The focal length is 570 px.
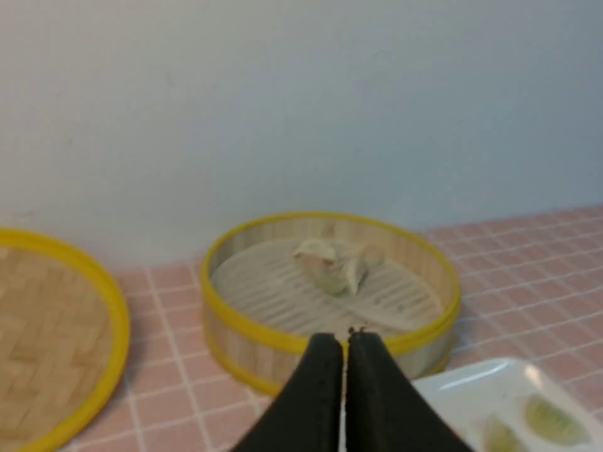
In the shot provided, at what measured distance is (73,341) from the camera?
0.487 meters

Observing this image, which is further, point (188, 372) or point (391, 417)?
point (188, 372)

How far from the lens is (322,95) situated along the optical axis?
2.066 feet

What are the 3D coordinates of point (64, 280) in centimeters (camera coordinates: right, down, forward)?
(-21.5, 5.0, 53.1)

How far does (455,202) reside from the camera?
0.806 m

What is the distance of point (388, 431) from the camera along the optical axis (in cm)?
7.7

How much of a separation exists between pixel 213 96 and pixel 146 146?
84 millimetres

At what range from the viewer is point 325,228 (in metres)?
0.649

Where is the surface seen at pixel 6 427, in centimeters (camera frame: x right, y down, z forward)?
(-21.4, 14.7, 42.6)

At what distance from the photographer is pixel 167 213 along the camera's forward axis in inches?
24.87

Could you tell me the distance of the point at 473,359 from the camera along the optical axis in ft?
1.847

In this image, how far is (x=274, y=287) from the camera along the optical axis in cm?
57.0

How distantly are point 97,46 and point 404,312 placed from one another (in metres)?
0.373

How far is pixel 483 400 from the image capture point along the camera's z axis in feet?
1.574

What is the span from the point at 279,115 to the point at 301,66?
0.057 m

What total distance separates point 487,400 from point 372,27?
395 millimetres

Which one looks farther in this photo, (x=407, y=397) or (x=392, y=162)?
(x=392, y=162)

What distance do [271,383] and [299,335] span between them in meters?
0.051

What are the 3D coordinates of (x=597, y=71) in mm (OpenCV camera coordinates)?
(409, -214, 769)

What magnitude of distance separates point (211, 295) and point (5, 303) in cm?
17.4

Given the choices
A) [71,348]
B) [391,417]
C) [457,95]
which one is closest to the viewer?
[391,417]

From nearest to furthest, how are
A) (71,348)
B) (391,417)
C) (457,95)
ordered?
(391,417) < (71,348) < (457,95)
